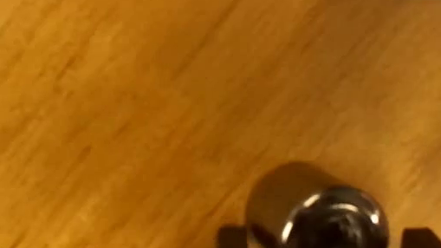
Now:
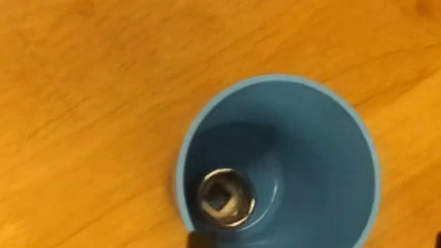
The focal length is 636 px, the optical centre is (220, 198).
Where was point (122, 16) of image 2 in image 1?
out of view
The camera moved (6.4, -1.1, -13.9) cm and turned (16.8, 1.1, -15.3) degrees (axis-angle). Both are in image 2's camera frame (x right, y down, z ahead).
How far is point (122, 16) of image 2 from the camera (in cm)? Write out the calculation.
Match in image 1: out of view, so can't triangulate
Depth by eye ≈ 29.3 cm
